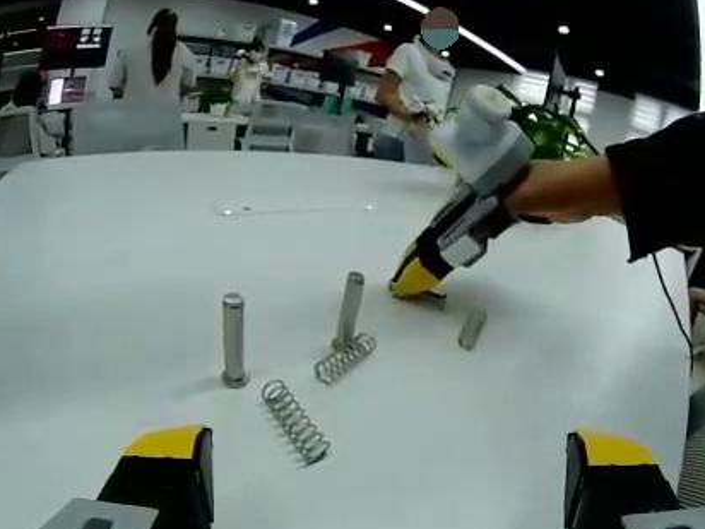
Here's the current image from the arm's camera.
Okay, how far behind the spring at pixel [295, 420] does the spot at [98, 146] sit, in centimetres?
Answer:
71.5 centimeters
Okay, how far behind the spot at [310, 502] does the spot at [315, 165] sit, in centimetres?
Answer:
88.1 centimeters
Okay, how far behind the pins at pixel [231, 339] does the spot at [392, 154] sit, in centimetres?
Answer:
145.6 centimeters
Okay, how far behind the spot at [526, 480] does the spot at [216, 154] sit, in centimetres?
Answer:
80.0 centimeters
